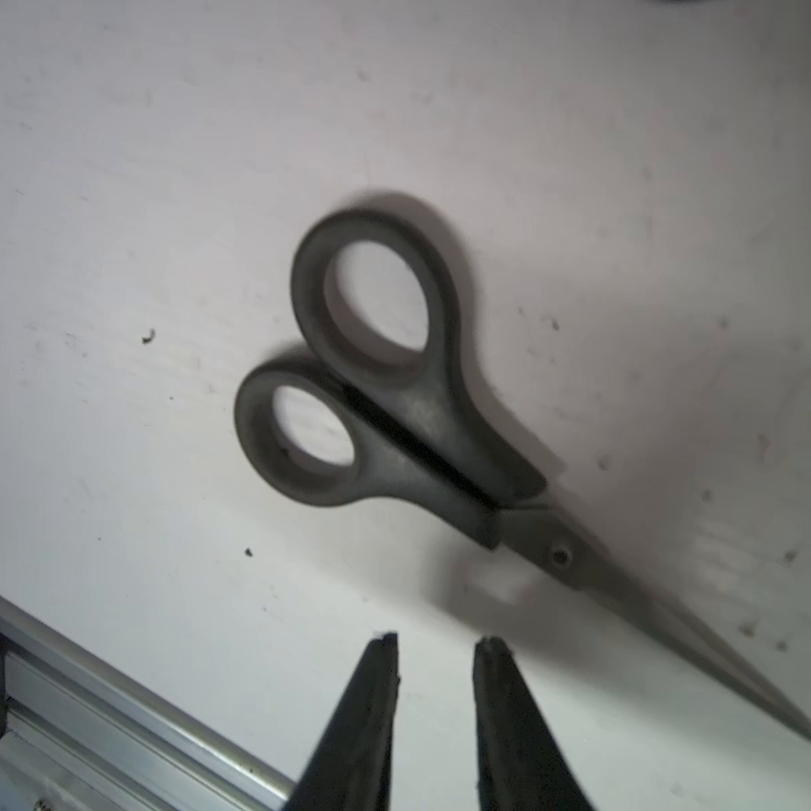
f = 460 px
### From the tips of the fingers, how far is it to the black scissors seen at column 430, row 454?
0.041 m

